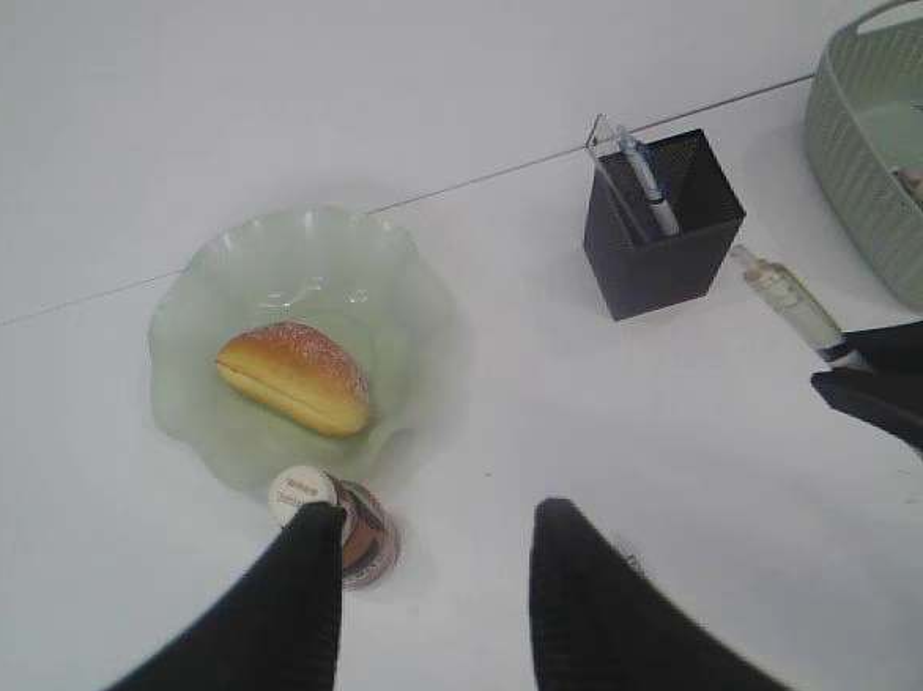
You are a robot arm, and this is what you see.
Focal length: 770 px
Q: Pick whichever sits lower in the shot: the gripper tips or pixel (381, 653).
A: Pixel (381, 653) is lower in the shot.
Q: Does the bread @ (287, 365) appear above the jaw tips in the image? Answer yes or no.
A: Yes.
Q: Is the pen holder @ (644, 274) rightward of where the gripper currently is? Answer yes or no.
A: Yes
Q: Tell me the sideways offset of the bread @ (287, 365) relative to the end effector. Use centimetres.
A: 9.4 cm left.
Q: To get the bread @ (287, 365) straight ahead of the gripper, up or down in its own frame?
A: It's down.
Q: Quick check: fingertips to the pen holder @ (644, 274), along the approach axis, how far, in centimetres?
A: Still 39.7 cm.
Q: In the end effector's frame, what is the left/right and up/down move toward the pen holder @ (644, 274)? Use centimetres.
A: Move 14.4 cm right and 6.4 cm down.
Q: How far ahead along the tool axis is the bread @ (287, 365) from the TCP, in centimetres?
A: It's 38.0 cm.
